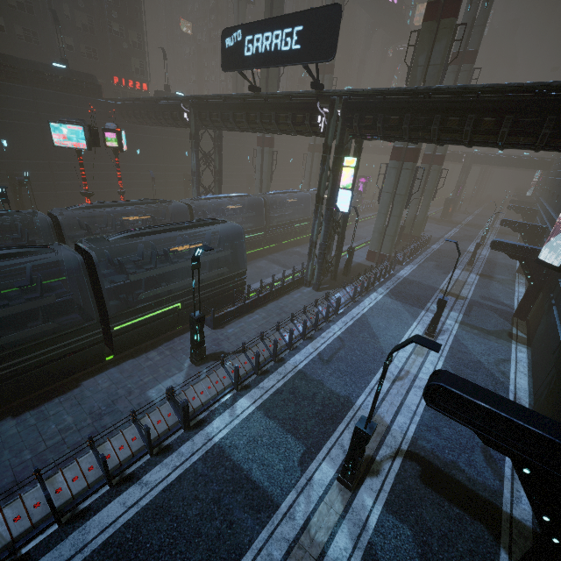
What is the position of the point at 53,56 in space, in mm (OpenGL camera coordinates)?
(-25749, 25450, -31875)

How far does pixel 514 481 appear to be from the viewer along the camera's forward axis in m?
9.20

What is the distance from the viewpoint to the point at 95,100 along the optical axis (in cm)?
2823

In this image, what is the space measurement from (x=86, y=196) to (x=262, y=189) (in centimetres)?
1846

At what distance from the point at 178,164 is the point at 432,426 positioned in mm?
39348

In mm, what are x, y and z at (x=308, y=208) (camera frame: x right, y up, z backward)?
(3295, 8629, -33469)

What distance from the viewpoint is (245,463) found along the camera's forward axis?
29.2 feet

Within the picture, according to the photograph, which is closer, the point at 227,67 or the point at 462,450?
the point at 462,450

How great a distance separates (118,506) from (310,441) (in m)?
5.88

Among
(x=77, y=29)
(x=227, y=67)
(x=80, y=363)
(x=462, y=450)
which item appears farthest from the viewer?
(x=77, y=29)

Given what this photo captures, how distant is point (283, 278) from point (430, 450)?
39.3ft

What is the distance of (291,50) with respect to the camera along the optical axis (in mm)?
13820

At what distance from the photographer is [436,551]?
7.33m

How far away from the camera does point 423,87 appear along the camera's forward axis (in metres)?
12.1

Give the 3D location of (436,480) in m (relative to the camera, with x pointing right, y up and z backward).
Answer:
(4.98, -6.41, -8.98)

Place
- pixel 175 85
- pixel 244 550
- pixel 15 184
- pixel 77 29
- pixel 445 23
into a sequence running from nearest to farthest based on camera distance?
pixel 244 550
pixel 445 23
pixel 15 184
pixel 77 29
pixel 175 85

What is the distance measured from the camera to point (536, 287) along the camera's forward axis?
60.8 ft

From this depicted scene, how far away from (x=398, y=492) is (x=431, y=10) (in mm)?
28167

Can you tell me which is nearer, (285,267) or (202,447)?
(202,447)

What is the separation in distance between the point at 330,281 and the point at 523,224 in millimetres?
20874

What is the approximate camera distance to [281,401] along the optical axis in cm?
1121

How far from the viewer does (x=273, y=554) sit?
698 centimetres

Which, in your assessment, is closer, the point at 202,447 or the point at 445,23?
the point at 202,447
